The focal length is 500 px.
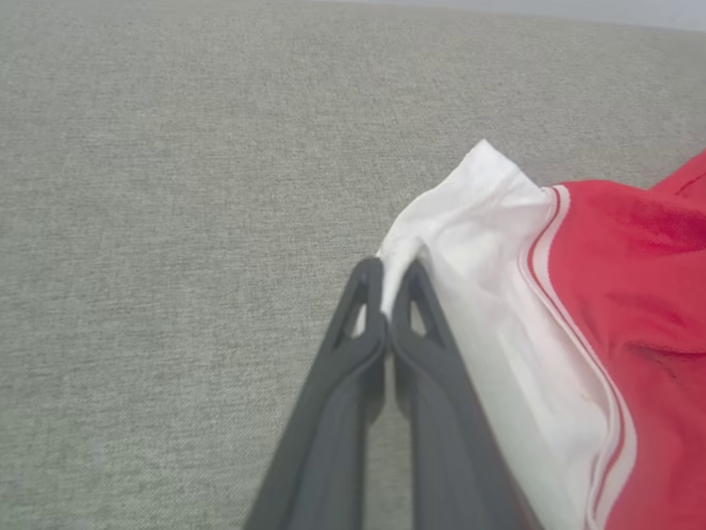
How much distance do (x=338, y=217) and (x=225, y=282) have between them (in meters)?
0.057

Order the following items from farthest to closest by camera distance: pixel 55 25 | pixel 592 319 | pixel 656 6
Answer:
pixel 656 6, pixel 55 25, pixel 592 319

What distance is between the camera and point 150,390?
17.4cm

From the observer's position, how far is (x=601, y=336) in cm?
18.3

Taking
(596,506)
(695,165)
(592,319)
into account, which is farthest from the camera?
(695,165)

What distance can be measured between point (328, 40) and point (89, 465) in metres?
0.280

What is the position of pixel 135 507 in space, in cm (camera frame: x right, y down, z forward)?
(-6.4, 7.2, 15.6)

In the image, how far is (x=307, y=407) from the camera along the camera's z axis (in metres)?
0.071

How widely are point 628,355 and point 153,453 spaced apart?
172mm

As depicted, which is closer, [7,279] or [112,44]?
[7,279]

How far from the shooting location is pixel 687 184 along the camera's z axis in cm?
25.6

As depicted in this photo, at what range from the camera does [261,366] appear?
181mm

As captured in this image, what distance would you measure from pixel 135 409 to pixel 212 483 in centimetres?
3.6

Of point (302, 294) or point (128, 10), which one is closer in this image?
point (302, 294)

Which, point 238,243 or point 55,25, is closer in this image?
point 238,243

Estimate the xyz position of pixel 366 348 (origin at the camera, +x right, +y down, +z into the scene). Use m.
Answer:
(0.002, 0.013, 0.080)

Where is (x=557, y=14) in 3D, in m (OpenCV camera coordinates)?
(0.267, -0.330, 0.600)

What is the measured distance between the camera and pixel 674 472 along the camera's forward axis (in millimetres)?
160

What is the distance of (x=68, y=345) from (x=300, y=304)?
80 mm

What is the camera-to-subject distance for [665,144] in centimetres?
28.4

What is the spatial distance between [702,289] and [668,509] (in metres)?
0.093

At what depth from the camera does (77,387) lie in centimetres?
17.3

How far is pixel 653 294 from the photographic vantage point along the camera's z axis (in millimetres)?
191
